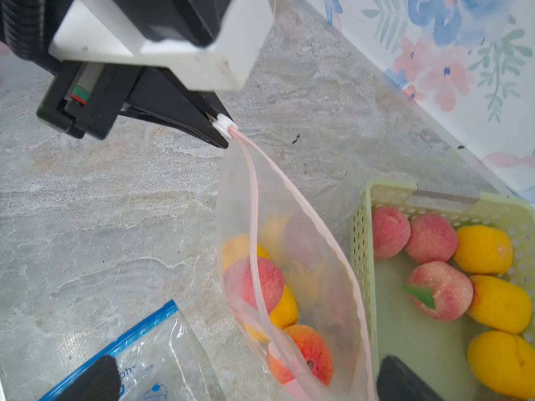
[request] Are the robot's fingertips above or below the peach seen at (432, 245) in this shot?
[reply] Below.
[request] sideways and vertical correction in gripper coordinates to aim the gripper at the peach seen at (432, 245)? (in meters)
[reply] Right by 0.228 meters, then down by 0.118 meters.
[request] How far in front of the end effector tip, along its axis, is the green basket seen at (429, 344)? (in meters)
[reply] About 0.195 meters.
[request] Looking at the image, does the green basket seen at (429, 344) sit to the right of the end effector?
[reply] Yes.
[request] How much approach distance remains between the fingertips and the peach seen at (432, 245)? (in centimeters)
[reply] About 24.9 centimeters.
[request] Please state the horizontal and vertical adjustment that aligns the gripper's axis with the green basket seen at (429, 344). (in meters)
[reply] Right by 0.223 meters, then down by 0.220 meters.
